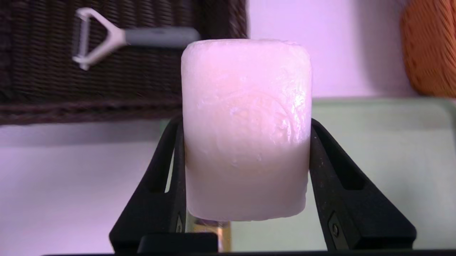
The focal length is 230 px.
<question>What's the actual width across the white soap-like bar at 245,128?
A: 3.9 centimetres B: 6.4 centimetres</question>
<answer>B</answer>
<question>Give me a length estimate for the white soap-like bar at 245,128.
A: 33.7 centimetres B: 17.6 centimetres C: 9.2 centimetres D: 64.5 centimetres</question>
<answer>C</answer>
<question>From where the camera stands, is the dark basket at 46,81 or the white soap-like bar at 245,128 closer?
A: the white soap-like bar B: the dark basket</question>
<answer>A</answer>
